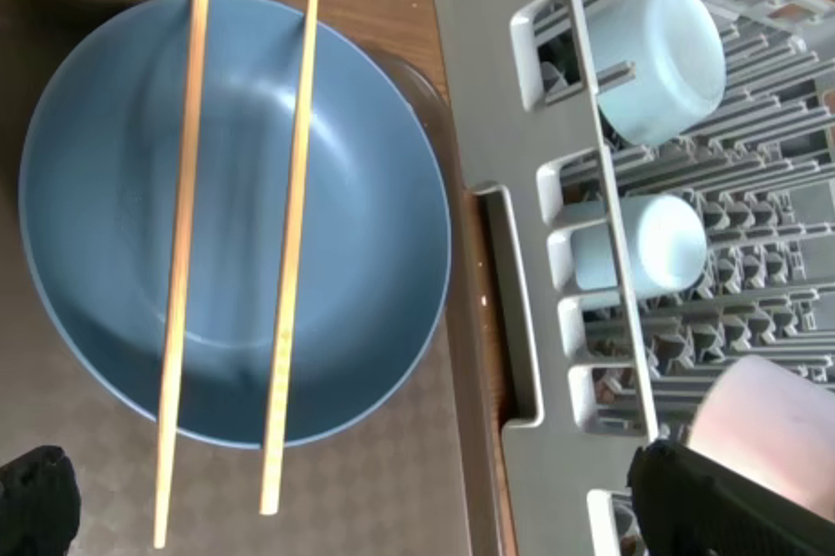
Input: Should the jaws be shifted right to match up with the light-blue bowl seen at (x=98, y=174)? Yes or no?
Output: No.
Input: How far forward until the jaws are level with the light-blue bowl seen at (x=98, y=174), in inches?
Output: 7.0 inches forward.
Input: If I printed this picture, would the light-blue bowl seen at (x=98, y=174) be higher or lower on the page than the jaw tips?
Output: Higher.
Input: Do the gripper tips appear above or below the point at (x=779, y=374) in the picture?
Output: Below.
